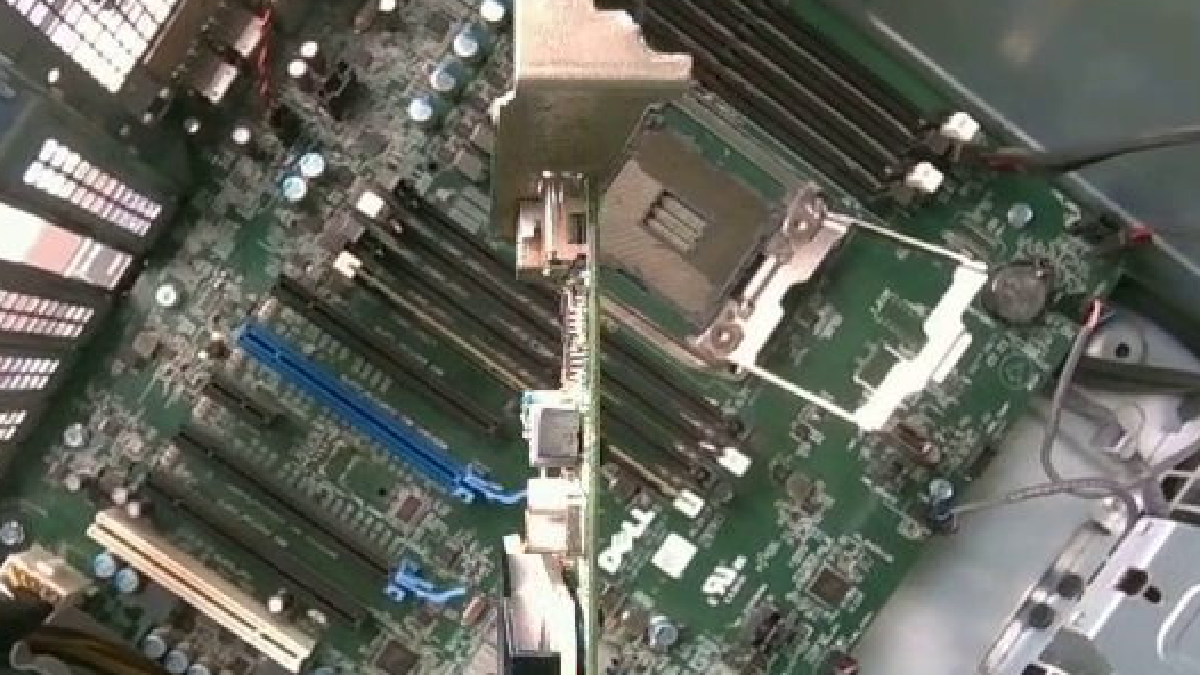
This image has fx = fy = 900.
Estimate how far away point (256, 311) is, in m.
0.31
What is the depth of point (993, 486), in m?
0.33
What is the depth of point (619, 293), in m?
0.31
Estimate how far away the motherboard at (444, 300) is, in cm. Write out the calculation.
True size ≈ 29.7 cm
Endpoints: (188, 131), (891, 594)
Apparent size = sqrt((891 - 188)^2 + (594 - 131)^2) = 842 px
Distance from the camera = focal length * true size / apparent size = 900 * 29.7 / 842 = 31.7 cm
